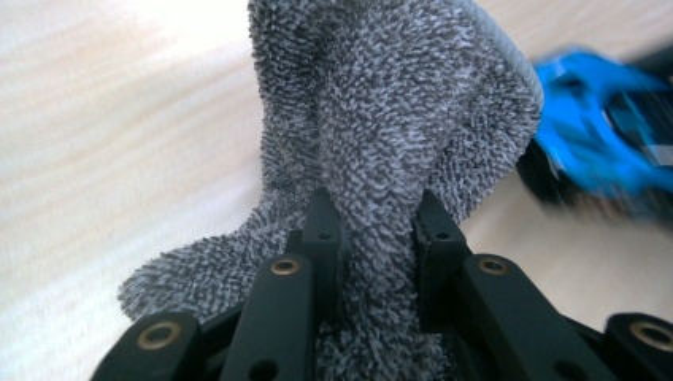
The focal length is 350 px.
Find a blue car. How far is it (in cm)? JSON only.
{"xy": [597, 157], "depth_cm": 14.5}
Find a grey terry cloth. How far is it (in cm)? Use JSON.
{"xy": [400, 91], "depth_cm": 9.0}
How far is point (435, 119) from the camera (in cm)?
9.2
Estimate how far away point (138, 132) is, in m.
0.162
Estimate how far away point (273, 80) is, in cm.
10.4
